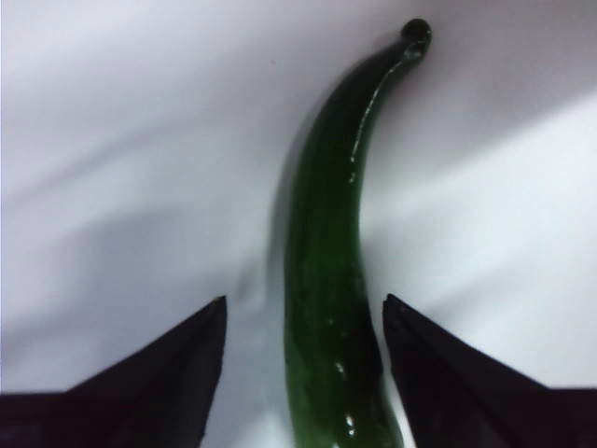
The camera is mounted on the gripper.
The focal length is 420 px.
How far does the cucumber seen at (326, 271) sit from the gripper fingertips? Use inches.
0.7 inches.
